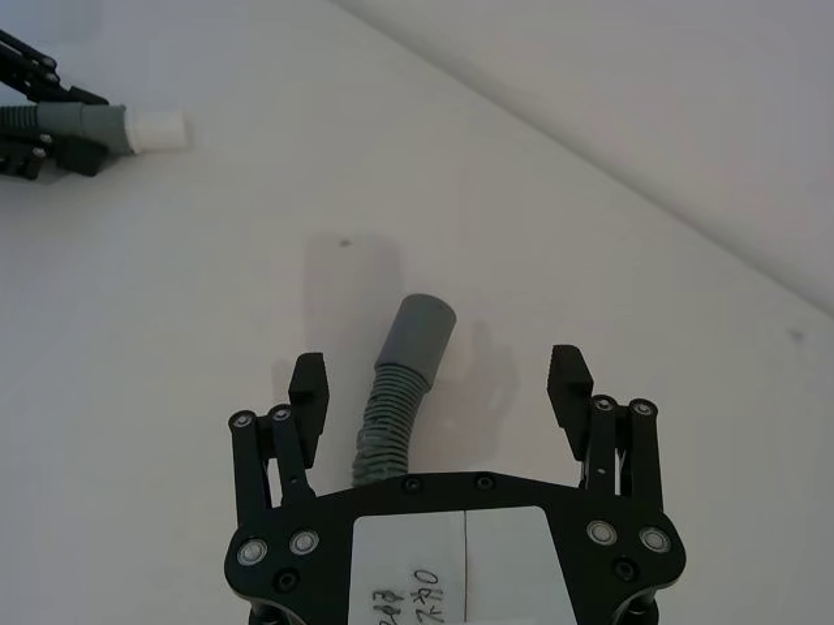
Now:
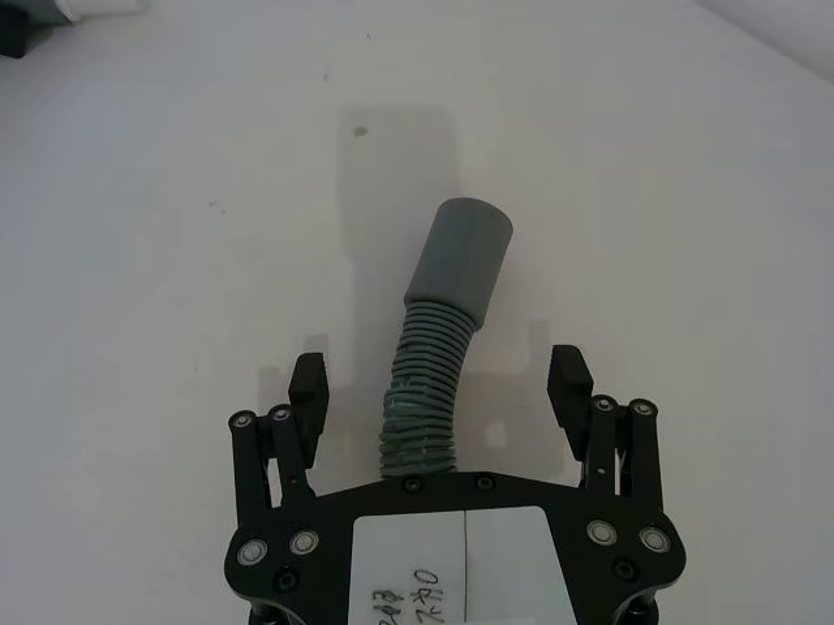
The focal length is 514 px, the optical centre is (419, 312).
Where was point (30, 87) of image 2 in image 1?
[98, 197]
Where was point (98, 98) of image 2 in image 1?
[149, 208]
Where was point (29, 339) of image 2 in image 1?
[74, 382]
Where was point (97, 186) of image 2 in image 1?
[141, 271]
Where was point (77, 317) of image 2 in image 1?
[115, 368]
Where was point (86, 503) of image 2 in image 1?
[108, 513]
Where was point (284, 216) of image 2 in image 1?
[283, 302]
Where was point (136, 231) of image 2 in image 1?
[168, 305]
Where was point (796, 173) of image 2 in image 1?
[657, 292]
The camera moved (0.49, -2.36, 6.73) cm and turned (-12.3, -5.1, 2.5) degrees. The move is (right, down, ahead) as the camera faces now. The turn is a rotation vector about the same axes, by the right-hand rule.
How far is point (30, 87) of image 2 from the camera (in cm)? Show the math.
Same point in image 1: (98, 197)
Lens distortion: small
Without the rotation = (98, 197) rotated by (12.3, 5.1, -2.5) degrees = (132, 97)
Disparity in x = 132 - 30 = 102 px
Pixels from centre = 132 - 419 = -287 px
Depth = (focal length · move right - pixels from centre · move ahead) / disparity = (514 · 0.49 - (-287) · 6.73) / 102 = (251.86 - (-1931.51)) / 102 = 2183.37 / 102 = 21.4 cm
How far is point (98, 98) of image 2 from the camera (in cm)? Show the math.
Same point in image 1: (149, 208)
Lens distortion: small
Without the rotation = (149, 208) rotated by (12.3, 5.1, -2.5) degrees = (183, 105)
Disparity in x = 183 - 98 = 85 px
Pixels from centre = 183 - 419 = -236 px
Depth = (focal length · move right - pixels from centre · move ahead) / disparity = (514 · 0.49 - (-236) · 6.73) / 85 = (251.86 - (-1588.28)) / 85 = 1840.14 / 85 = 21.6 cm
